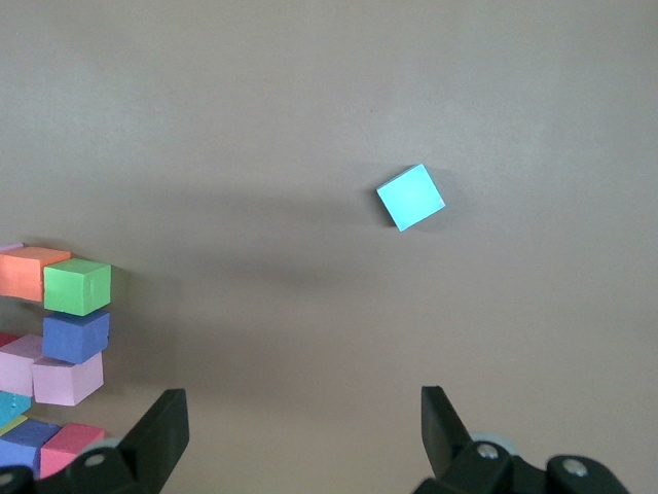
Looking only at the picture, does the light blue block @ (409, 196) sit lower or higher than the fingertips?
higher
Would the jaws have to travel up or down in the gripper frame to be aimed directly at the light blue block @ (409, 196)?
up
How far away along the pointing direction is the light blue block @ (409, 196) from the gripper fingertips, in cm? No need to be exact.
32 cm
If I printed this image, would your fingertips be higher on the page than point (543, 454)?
yes
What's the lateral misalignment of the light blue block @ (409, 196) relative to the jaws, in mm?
106 mm to the right
